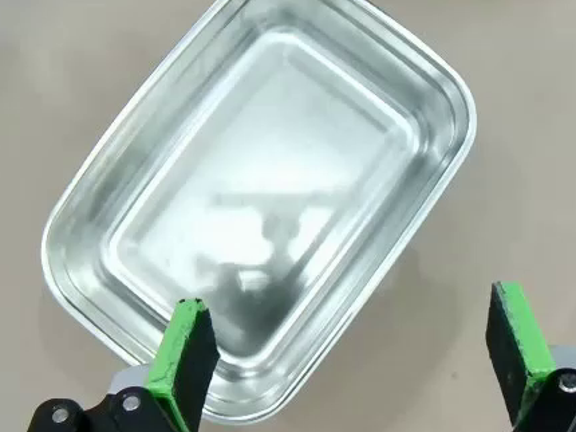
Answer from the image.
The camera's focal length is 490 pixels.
Q: What's the camera depth reading for the spot at column 492, row 70?
A: 25.7cm.
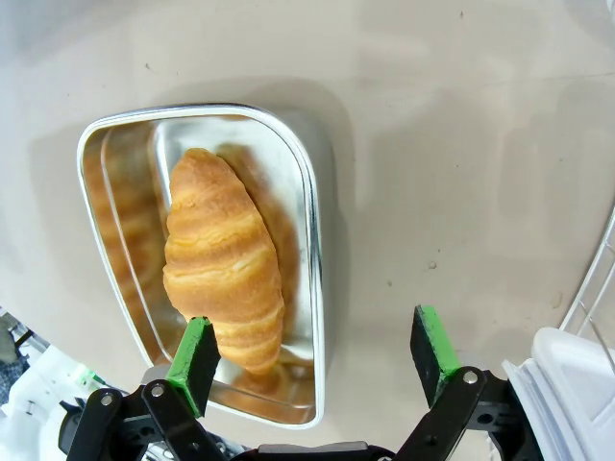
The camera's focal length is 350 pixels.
Q: What's the camera depth reading for the spot at column 492, row 21?
A: 11.2cm.
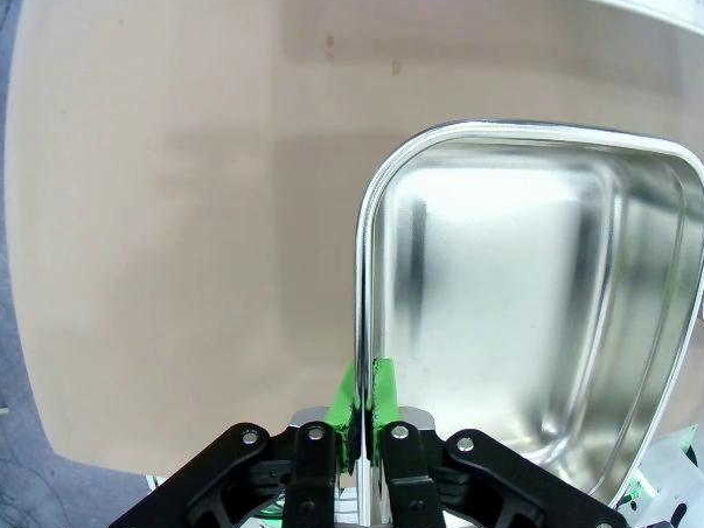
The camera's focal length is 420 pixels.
Q: What's the camera depth reading for the spot at column 209, row 43?
A: 30.3cm.
